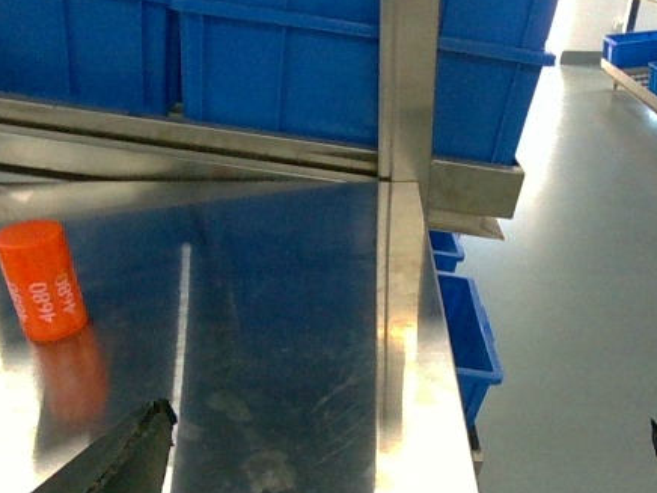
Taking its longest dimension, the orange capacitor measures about 9.3 centimetres.
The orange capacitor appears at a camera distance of 44.2 centimetres.
